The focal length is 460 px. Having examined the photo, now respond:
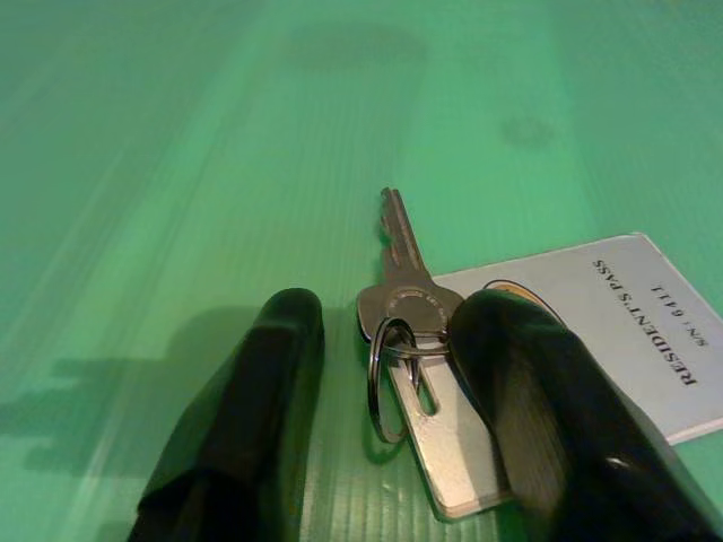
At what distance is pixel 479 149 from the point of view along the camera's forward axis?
15.7 cm

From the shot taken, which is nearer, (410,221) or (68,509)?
(68,509)

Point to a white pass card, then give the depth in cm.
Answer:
(609,328), 11.0 cm

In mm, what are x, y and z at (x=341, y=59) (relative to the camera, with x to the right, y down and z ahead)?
(-10, -88, 188)

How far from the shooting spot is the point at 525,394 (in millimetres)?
75

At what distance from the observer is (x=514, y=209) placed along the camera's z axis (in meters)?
0.140

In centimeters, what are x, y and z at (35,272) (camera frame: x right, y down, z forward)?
(-9.1, 0.0, 12.5)

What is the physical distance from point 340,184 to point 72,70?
0.129 meters

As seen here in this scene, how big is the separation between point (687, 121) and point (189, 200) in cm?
18.1

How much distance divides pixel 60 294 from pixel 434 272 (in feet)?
0.331

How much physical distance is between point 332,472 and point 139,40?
19.8 cm

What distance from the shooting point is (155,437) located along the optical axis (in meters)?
0.100

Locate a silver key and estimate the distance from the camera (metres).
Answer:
[401, 254], 0.123 metres

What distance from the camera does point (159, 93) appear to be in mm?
174

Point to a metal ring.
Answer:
(388,366)

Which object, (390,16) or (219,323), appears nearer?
(219,323)

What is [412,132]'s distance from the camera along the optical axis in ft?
0.529

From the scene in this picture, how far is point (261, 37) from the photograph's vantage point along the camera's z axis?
198mm

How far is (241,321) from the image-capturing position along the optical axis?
11.7 cm

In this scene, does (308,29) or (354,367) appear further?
(308,29)
